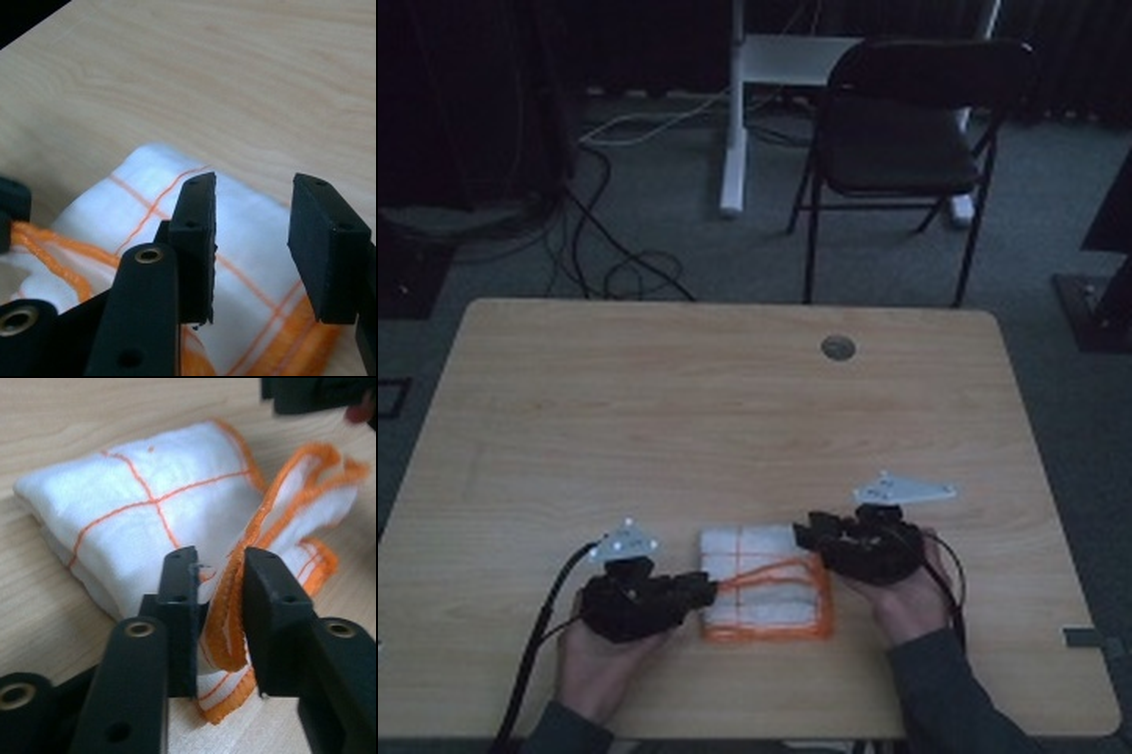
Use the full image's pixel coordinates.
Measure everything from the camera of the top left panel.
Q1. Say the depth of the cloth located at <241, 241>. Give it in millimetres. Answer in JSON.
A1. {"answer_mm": 146}

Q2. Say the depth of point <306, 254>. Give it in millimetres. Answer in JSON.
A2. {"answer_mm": 85}

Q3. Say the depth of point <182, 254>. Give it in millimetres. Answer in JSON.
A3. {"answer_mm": 75}

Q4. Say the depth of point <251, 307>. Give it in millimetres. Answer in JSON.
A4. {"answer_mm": 134}

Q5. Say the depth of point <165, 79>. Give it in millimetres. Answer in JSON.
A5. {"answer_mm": 294}

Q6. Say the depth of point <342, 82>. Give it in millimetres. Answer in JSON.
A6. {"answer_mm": 219}

